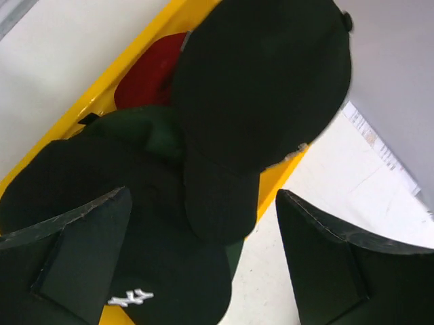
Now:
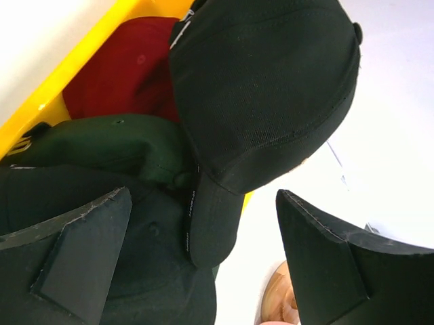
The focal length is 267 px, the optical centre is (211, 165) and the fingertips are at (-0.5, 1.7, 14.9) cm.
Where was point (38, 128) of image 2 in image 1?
[89, 117]
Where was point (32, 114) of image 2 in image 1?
[84, 105]
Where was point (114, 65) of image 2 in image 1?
[146, 69]
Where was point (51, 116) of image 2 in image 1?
[101, 108]
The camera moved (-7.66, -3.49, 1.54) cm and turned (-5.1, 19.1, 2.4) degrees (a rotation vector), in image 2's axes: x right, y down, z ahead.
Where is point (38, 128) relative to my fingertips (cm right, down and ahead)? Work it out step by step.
Same point in image 1: (89, 117)
Lens distortion: small
With the camera's turn undone = (89, 117) rotated by (5.1, -19.1, -2.4) degrees = (-52, 85)
Disparity in x = -52 - 38 = -90 px
Pixels from centre = -52 - 211 = -263 px
Depth = (focal length * move right - pixels from centre * move ahead) / disparity = (267 * (-7.66) - (-263) * 1.54) / (-90) = (-2045.22 - (-405.02)) / (-90) = -1640.2 / (-90) = 18.2 cm
Right of the camera = (x - centre x) * depth / focal length = (38 - 211) * 18.2 / 267 = -11.8 cm
Down from the camera = (y - centre y) * depth / focal length = (128 - 165) * 18.2 / 267 = -2.5 cm
From the fingertips = (right, down, depth) - fingertips = (-11.8, -2.5, 18.2) - (-0.5, 1.7, 14.9) = (-11.3, -4.2, 3.3) cm
Between the fingers? no
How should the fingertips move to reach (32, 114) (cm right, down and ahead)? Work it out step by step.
Same point in image 1: (84, 105)
Lens distortion: small
With the camera's turn undone = (84, 105) rotated by (5.1, -19.1, -2.4) degrees = (-62, 68)
Disparity in x = -62 - 32 = -94 px
Pixels from centre = -62 - 211 = -273 px
Depth = (focal length * move right - pixels from centre * move ahead) / disparity = (267 * (-7.66) - (-273) * 1.54) / (-94) = (-2045.22 - (-420.42)) / (-94) = -1624.8 / (-94) = 17.3 cm
Right of the camera ≈ -11.8 cm
Down from the camera ≈ -3.4 cm
From the fingertips = (right, down, depth) - fingertips = (-11.8, -3.4, 17.3) - (-0.5, 1.7, 14.9) = (-11.3, -5.1, 2.4) cm
Between the fingers? no
